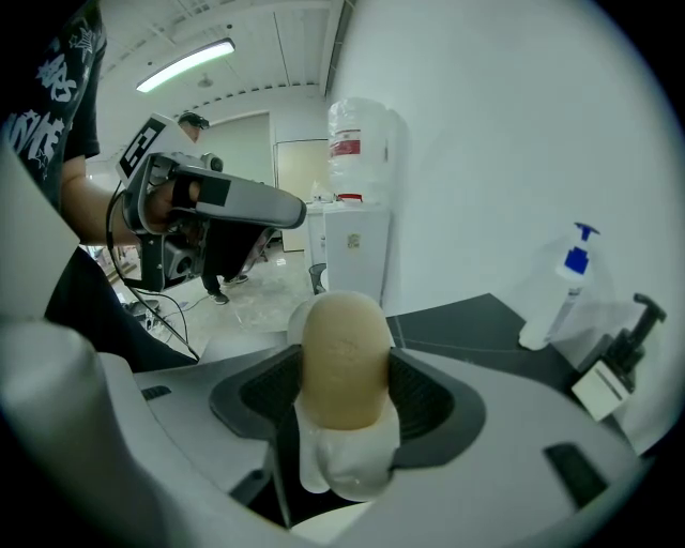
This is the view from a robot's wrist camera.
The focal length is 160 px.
Distance of the spot at pixel (x=382, y=242) from the lens?
Answer: 27.9 inches
How far off is the spot at pixel (x=233, y=137) from whoever took this picture?
Answer: 83.4 inches
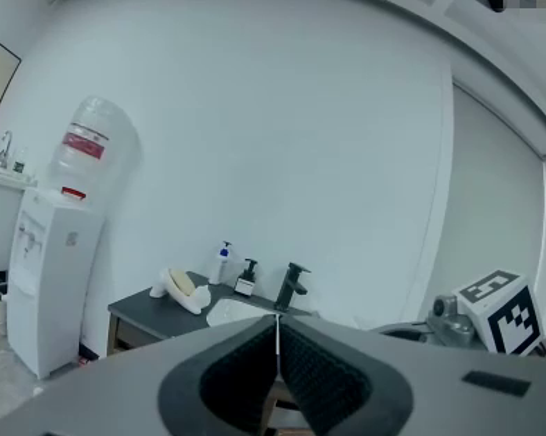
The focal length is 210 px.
Distance of the spot at pixel (x=345, y=62) from the lens?
Answer: 37.3 inches
How far off is the spot at pixel (x=360, y=78) from whoever took this picture?
Answer: 36.9 inches
